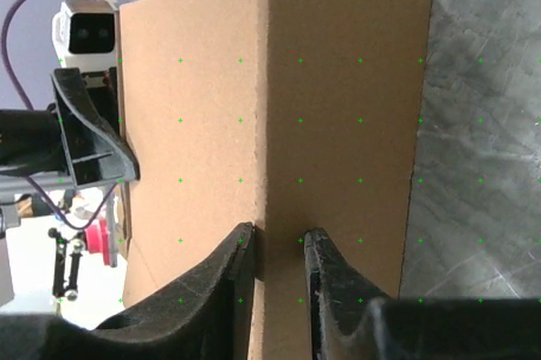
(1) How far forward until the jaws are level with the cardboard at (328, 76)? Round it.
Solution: 3 centimetres.
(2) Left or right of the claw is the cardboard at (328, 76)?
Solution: Right.
